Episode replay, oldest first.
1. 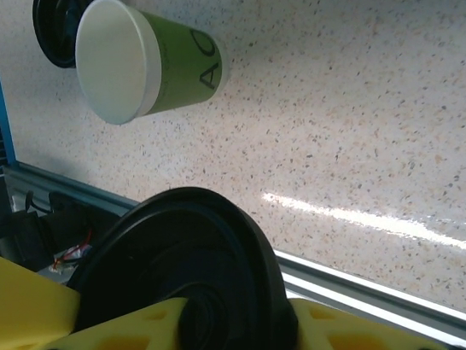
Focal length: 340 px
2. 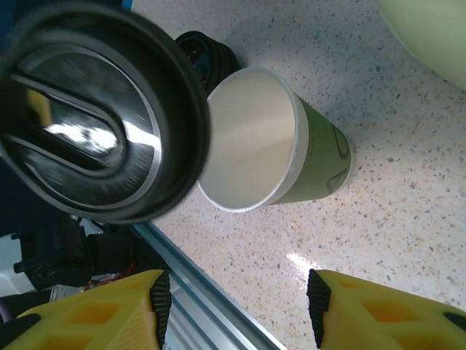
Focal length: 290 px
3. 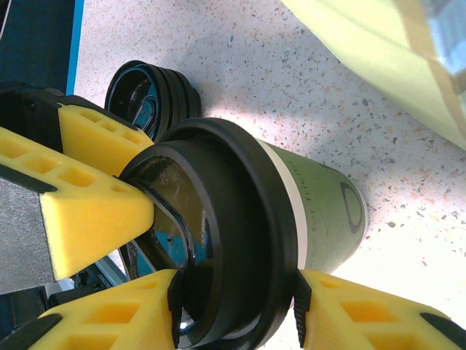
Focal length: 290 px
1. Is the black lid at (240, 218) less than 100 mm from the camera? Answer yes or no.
yes
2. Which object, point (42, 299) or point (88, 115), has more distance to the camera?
point (42, 299)
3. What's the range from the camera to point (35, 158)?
roughly 97 mm
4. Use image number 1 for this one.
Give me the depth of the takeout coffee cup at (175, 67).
roughly 249 mm
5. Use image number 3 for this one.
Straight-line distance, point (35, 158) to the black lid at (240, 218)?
roughly 74 mm
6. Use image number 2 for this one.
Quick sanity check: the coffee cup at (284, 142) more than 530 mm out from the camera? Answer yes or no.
no
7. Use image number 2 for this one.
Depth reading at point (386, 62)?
roughly 221 mm
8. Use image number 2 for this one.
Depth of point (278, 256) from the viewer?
roughly 274 mm
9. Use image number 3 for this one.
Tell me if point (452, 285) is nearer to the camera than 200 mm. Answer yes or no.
yes
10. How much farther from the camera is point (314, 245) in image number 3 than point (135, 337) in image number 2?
41 mm
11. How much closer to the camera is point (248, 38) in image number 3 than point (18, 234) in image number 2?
121 mm
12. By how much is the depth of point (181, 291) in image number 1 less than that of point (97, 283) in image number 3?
296 mm
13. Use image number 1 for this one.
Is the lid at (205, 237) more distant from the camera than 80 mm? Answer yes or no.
yes
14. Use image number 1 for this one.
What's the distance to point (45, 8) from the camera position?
roughly 380 mm
